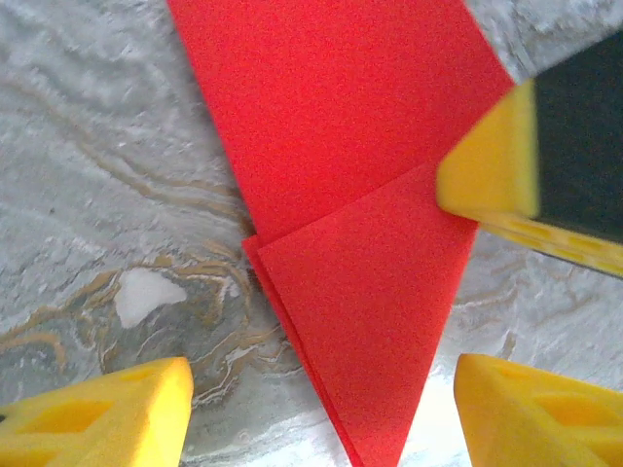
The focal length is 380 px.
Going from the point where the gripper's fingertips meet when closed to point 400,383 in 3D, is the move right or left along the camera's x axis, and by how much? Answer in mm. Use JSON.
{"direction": "right", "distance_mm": 28}

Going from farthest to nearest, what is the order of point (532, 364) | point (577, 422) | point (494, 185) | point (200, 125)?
point (532, 364) → point (200, 125) → point (494, 185) → point (577, 422)

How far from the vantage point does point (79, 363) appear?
11.7 cm

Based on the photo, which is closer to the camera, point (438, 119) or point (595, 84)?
point (595, 84)

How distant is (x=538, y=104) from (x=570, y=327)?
139 millimetres

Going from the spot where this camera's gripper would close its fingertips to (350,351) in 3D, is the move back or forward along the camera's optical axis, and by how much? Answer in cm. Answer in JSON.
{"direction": "forward", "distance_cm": 4.0}

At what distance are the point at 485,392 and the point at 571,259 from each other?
58 millimetres

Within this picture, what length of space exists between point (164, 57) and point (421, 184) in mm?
109

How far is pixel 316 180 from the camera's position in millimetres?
148

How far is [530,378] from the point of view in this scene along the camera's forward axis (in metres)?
0.075

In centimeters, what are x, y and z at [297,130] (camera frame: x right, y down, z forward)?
(-0.7, -4.1, 15.0)

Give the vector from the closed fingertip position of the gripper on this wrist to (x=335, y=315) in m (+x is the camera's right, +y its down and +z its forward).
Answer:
(0.005, -0.006, 0.042)

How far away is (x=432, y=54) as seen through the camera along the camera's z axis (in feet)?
0.552

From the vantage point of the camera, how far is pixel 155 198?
0.134m

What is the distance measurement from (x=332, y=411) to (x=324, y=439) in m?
0.013

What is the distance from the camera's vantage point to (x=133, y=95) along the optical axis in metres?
0.138

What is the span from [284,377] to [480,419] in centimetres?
7.4

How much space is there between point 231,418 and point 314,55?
14.2cm

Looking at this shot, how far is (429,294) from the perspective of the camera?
0.136m

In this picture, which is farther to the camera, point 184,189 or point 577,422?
point 184,189

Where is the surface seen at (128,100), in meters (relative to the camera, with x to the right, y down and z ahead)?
(-0.068, -0.048, 0.137)

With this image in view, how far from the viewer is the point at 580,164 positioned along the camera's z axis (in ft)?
0.272

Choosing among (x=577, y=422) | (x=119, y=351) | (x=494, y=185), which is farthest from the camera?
(x=119, y=351)

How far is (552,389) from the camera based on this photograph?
7.1 cm

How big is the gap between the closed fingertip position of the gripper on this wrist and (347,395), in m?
0.045

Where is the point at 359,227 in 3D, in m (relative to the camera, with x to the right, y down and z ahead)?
(0.016, -0.003, 0.142)

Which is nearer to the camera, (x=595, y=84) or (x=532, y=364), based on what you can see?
(x=595, y=84)
